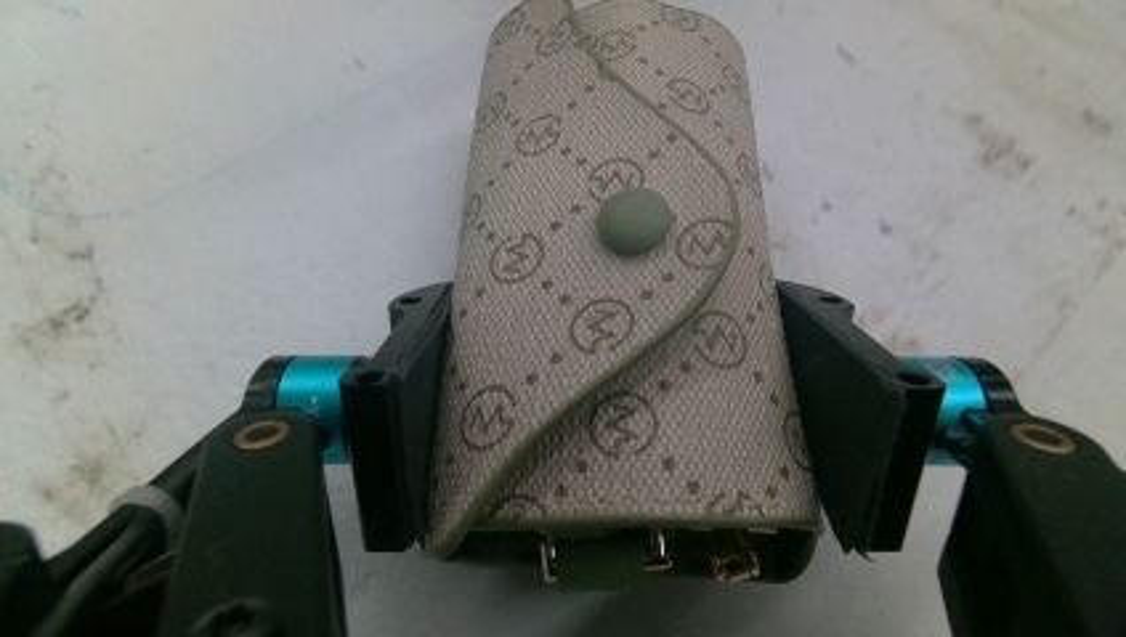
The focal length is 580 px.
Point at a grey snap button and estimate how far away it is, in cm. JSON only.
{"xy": [636, 216], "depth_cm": 8.5}
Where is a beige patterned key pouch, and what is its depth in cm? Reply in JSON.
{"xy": [620, 425], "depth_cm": 7.7}
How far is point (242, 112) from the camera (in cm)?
15.6
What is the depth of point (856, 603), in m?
0.100
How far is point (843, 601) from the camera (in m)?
0.100
